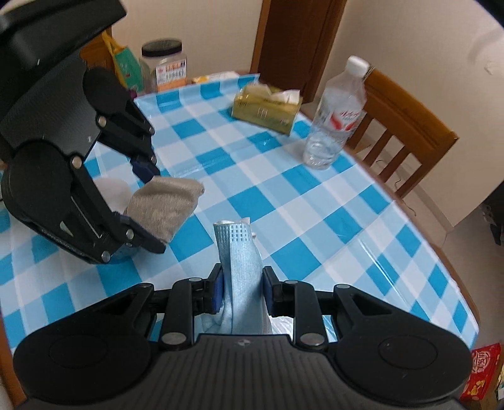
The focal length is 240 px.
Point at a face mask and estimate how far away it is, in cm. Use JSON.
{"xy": [239, 262], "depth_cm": 13.1}
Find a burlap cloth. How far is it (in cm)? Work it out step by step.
Position in the image: (164, 205)
Endpoints: (144, 184), (188, 217)
Span in pixels = sqrt((188 - 144)^2 + (217 - 184)^2) = 55 px
Actual span: about 4.5 cm
Depth = focal length * actual span / span in pixels = 240 * 4.5 / 55 = 19.6 cm
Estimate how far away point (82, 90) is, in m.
0.11
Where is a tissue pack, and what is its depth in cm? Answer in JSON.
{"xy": [268, 110], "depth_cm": 43.7}
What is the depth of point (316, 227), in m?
0.36
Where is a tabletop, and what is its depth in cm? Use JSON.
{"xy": [283, 196], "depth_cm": 38.0}
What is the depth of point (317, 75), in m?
1.79
